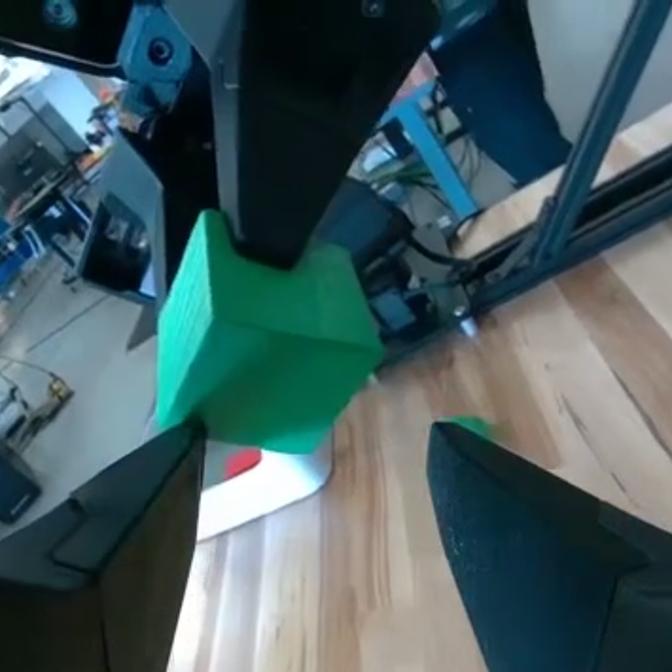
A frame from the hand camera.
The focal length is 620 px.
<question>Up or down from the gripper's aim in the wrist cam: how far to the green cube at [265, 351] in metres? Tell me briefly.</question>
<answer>About 0.02 m up.</answer>
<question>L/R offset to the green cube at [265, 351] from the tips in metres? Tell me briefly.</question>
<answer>For the green cube at [265, 351]: 0.01 m to the left.</answer>
